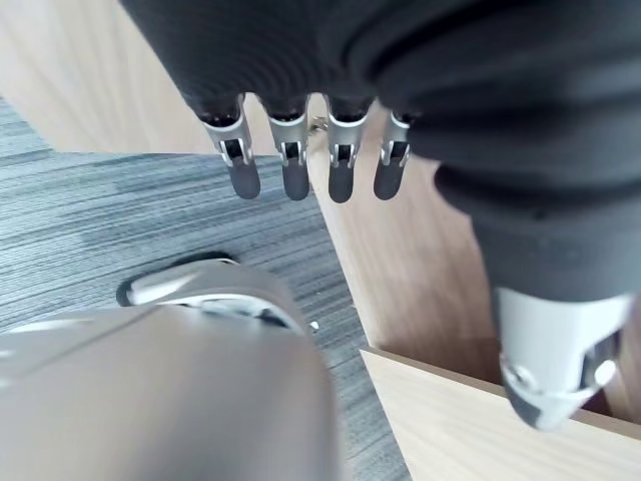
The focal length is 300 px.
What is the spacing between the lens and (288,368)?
140 mm

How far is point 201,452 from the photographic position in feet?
0.309

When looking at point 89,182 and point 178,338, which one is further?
point 89,182

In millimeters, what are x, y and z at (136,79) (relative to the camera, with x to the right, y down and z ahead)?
(-221, -194, 346)

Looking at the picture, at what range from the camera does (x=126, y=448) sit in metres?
0.092

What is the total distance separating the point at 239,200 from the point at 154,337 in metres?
0.516

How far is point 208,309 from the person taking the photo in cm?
16.3

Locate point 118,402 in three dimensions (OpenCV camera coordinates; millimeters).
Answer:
(-73, 53, 105)

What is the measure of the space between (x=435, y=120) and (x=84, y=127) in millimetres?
534

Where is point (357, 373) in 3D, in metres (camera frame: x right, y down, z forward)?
(0.059, 0.269, 0.667)

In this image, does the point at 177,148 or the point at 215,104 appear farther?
the point at 177,148

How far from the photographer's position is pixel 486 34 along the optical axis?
0.122 ft

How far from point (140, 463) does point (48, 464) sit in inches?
1.04

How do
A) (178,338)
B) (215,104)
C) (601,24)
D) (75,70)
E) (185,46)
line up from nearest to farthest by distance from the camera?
(601,24) → (185,46) → (215,104) → (178,338) → (75,70)

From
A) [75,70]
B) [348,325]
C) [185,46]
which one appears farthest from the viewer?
[348,325]

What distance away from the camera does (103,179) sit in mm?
541

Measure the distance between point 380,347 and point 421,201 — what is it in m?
0.337

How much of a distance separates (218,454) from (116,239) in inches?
22.24

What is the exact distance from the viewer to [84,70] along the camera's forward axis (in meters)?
0.319

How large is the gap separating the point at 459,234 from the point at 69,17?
0.729 m

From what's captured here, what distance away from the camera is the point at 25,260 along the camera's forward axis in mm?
488

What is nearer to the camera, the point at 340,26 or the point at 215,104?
the point at 340,26

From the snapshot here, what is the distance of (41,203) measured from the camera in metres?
0.505
